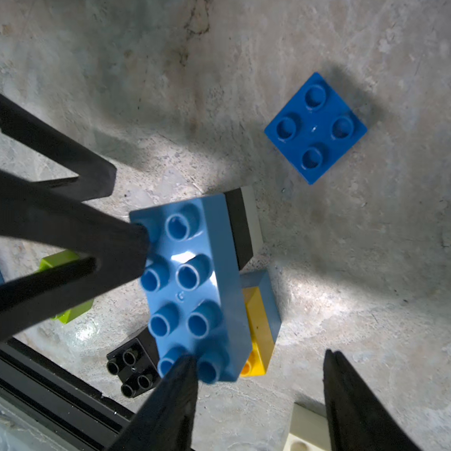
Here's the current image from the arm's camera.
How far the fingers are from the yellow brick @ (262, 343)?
~24 mm
